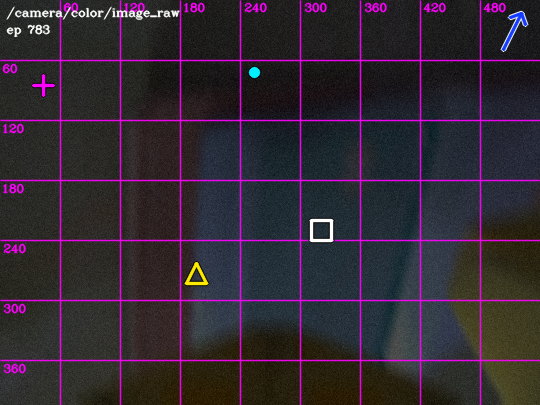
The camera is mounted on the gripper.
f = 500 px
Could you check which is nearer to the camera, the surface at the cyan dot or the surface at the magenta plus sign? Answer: surface at the magenta plus sign
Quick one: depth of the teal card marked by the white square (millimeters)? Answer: 116
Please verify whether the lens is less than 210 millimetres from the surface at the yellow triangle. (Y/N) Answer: Y.
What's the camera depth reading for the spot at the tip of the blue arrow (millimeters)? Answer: 146
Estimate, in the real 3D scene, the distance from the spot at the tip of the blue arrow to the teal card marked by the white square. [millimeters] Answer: 95
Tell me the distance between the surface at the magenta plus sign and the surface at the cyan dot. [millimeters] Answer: 41
